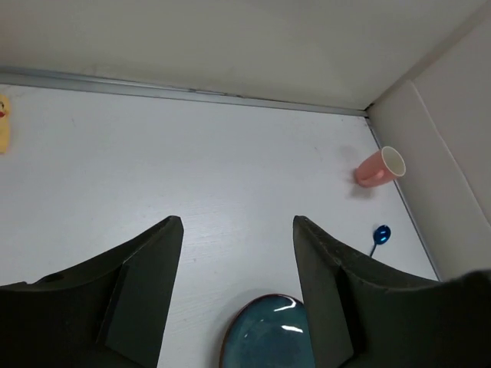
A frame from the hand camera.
> Give me the fingertip distance to the dark teal plate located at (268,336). I need it in centimetres. Reply in plain English.
Around 41.6 centimetres to the dark teal plate.
